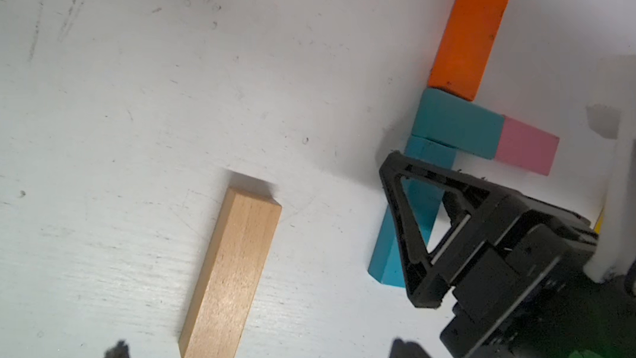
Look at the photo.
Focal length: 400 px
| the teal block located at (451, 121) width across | 2.9cm |
